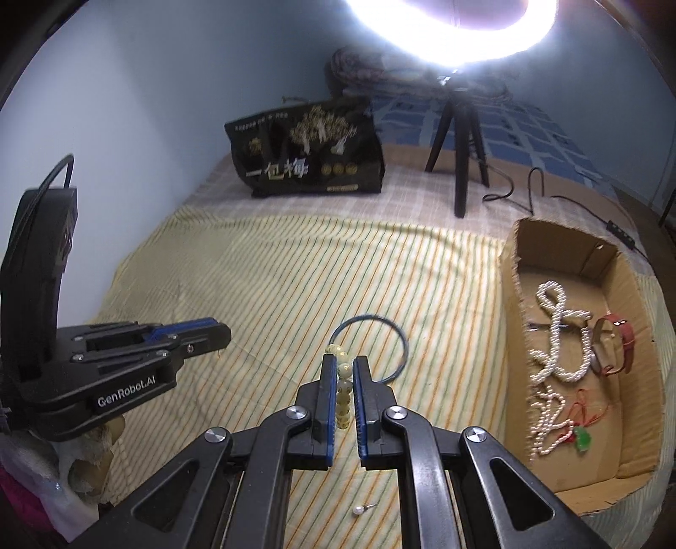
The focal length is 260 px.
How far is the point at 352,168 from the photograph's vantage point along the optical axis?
342 millimetres

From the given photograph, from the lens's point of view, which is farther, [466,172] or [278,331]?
[466,172]

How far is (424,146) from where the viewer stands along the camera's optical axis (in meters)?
0.484

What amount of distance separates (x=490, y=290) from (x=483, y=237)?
82 millimetres

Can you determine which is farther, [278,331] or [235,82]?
[235,82]

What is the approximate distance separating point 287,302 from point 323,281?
4.5 centimetres

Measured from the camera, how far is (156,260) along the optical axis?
36.6 cm

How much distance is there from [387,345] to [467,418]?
0.316 ft

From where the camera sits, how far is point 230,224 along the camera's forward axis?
370 millimetres

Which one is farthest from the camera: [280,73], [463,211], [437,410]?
[280,73]

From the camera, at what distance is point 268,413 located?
205mm

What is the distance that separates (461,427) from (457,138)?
331mm

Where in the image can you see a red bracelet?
(621, 344)

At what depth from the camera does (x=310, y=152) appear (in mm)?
342

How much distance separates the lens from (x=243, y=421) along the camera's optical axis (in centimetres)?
20.4

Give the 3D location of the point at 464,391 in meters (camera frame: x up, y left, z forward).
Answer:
(-0.081, -0.103, 0.188)

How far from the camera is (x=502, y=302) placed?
227 mm

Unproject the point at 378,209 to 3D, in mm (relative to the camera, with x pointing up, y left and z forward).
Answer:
(116, -53, 344)
